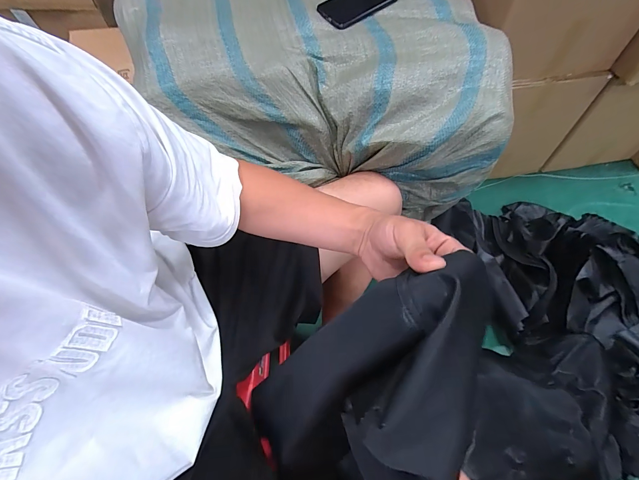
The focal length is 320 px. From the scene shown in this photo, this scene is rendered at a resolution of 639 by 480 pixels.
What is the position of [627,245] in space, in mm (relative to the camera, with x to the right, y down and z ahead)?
(804, 13, 786)

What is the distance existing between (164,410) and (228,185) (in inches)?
10.03

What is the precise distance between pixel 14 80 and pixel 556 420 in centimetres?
80.0

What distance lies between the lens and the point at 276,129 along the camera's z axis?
1.900 ft

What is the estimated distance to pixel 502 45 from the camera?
0.503 m

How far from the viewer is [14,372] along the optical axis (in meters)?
0.234

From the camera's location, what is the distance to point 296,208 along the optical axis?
1.286 ft

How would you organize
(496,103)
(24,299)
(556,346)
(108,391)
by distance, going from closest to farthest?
(24,299), (108,391), (496,103), (556,346)

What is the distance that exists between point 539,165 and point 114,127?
1.332 m

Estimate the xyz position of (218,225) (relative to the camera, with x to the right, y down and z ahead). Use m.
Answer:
(-0.109, -0.016, 0.351)

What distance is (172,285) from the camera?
41.8 cm

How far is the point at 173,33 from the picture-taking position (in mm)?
599

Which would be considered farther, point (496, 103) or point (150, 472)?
point (496, 103)

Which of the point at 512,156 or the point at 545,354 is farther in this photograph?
the point at 512,156

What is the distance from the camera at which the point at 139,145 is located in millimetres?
228

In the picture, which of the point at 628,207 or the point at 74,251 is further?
the point at 628,207

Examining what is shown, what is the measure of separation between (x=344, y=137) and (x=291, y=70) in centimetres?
14.6

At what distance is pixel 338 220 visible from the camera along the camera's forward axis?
0.369 meters

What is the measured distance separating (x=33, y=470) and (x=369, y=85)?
567 millimetres

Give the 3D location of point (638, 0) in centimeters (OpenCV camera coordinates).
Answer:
(72.7, -54.4, 66.6)

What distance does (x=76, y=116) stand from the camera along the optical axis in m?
0.202

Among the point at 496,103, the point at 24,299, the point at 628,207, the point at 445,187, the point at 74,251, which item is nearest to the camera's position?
the point at 24,299

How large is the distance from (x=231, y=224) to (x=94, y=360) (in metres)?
0.180
